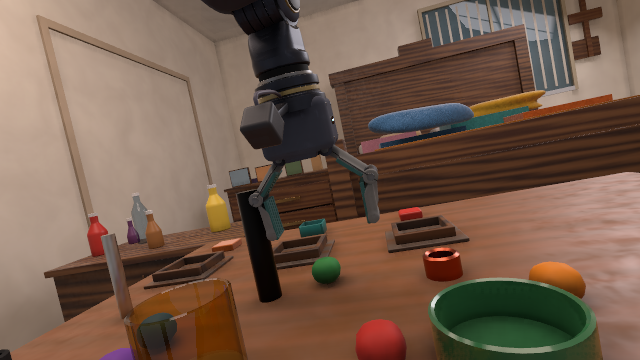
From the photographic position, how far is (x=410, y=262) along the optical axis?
392 mm

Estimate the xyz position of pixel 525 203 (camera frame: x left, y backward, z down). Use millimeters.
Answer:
(-368, -559, 42)

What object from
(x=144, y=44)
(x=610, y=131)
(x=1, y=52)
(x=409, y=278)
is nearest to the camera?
(x=409, y=278)

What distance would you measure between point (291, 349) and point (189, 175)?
3.400 metres

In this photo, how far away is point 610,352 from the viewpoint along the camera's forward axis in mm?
185

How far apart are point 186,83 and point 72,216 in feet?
7.010

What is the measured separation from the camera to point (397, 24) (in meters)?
4.170

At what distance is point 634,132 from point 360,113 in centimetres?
283.0

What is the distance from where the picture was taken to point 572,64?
382.6 centimetres

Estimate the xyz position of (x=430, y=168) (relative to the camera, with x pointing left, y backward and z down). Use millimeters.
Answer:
(-584, -1648, -61)

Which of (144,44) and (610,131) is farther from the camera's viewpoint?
(144,44)

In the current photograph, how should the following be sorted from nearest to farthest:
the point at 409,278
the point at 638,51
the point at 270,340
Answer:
1. the point at 270,340
2. the point at 409,278
3. the point at 638,51

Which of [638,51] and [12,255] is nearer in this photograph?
[12,255]

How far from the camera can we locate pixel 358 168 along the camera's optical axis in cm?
30.4

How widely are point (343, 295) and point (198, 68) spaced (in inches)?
168.73

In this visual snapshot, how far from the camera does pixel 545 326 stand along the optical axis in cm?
21.4

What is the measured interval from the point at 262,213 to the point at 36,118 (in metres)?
2.336

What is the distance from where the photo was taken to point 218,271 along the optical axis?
530 mm

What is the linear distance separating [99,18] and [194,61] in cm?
141.5

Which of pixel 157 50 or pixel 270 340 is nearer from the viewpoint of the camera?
pixel 270 340

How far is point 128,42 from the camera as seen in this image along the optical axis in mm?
2831

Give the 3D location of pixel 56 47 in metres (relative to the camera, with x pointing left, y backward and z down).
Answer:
(1.797, -2.129, -0.904)

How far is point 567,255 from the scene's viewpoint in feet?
1.057
